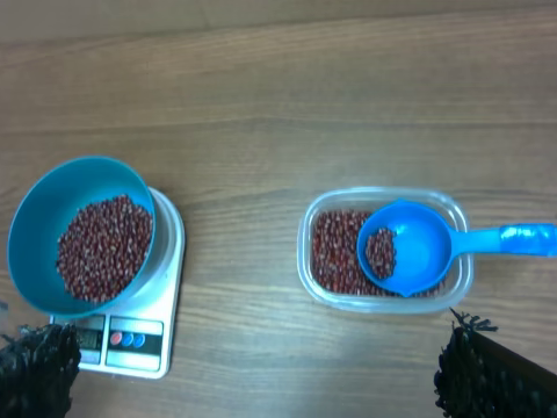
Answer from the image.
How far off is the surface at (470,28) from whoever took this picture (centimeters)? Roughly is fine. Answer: Maybe 50cm.
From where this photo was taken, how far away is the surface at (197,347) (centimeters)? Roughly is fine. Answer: 43cm or so.
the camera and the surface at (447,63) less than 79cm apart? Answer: Yes
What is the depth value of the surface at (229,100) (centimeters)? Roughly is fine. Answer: Roughly 52cm from the viewpoint.
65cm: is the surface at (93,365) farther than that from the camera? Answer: No
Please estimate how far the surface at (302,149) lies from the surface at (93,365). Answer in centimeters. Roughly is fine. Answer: Straight line: 36cm.
